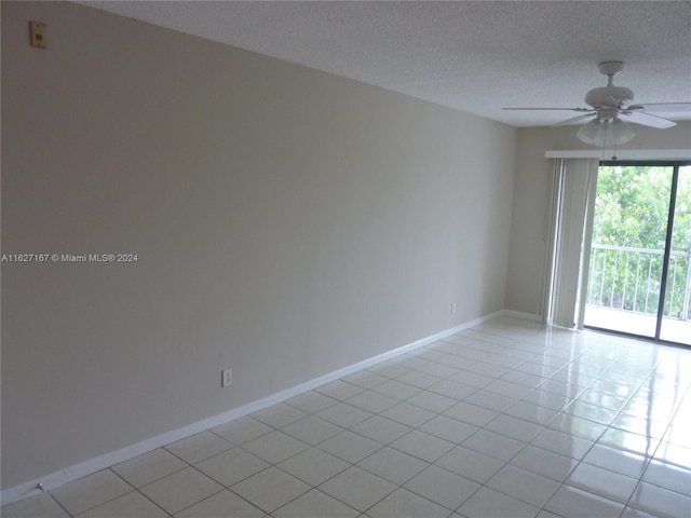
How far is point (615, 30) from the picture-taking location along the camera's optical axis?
2410 millimetres

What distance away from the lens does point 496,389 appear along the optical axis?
3980mm

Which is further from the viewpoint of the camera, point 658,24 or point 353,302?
point 353,302

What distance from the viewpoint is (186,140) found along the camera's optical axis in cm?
285

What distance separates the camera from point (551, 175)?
5.92 meters

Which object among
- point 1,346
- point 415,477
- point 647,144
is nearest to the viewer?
point 1,346

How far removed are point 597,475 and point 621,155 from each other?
12.3 ft

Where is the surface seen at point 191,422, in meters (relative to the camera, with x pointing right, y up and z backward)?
(-0.95, -1.01, -3.08)

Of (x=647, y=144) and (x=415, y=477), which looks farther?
(x=647, y=144)

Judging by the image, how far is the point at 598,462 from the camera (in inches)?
116

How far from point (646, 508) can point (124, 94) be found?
3.40 m

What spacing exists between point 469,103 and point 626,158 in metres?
2.01

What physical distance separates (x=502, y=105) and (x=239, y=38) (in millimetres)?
2703

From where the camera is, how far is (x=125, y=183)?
2613mm

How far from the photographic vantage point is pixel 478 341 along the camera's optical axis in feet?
17.3

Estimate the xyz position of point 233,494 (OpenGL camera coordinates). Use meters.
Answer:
(-0.56, -1.19, -2.51)

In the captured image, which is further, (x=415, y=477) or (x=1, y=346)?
(x=415, y=477)

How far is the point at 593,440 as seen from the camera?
3209 millimetres

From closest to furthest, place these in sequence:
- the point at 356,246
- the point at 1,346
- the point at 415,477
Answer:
the point at 1,346, the point at 415,477, the point at 356,246

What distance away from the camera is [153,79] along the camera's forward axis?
2.68m

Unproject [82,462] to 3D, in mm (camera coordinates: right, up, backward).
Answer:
(-1374, -1064, -2598)

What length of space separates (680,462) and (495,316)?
10.9ft

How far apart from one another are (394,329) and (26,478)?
3.03 meters
